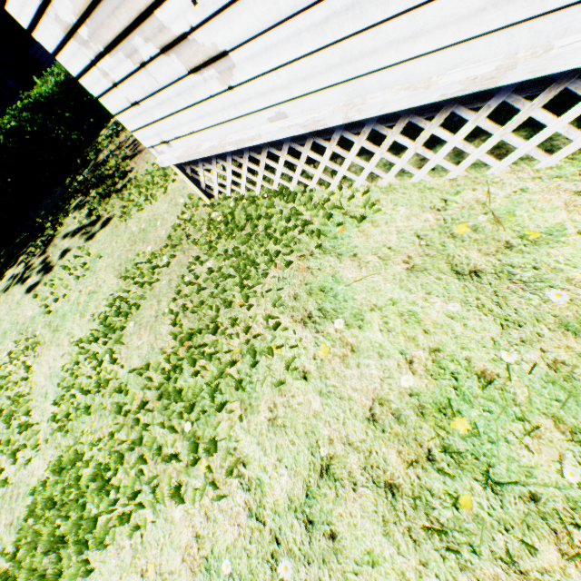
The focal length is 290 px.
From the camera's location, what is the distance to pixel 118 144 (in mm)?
9758

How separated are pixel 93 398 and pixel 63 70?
50.8 ft

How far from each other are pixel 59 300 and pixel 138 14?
207 inches

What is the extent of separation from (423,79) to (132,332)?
4.02m

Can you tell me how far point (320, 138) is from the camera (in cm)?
279

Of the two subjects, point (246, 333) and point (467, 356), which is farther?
point (246, 333)

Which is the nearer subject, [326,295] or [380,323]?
[380,323]

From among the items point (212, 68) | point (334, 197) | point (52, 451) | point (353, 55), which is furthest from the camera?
point (52, 451)

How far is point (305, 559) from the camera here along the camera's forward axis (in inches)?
66.9

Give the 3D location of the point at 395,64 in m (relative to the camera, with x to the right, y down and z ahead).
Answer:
(0.69, -1.48, 1.90)

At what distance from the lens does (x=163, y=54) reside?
99.9 inches

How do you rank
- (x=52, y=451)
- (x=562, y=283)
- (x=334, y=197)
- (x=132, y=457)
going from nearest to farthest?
(x=562, y=283) → (x=132, y=457) → (x=334, y=197) → (x=52, y=451)

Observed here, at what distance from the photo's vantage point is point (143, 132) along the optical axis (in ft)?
12.0

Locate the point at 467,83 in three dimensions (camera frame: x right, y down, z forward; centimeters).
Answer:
(106, -124, 175)

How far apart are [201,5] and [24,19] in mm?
2187

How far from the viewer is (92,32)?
2.63 meters

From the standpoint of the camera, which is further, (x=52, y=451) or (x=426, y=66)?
(x=52, y=451)

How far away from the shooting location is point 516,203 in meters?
2.17

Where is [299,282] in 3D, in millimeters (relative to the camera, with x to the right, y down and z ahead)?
(84, -75, 2826)

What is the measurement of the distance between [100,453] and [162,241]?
125 inches

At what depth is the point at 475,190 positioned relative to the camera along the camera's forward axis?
7.91 ft

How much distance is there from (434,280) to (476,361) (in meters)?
0.65

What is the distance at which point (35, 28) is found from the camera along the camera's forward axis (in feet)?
9.40
